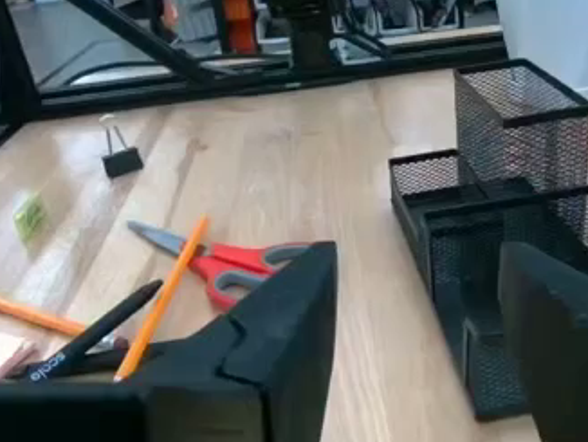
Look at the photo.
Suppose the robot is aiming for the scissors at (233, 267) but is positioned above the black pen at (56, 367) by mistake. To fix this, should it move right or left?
right
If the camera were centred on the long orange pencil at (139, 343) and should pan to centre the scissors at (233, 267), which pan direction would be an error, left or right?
left
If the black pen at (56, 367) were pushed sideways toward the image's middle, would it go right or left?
right
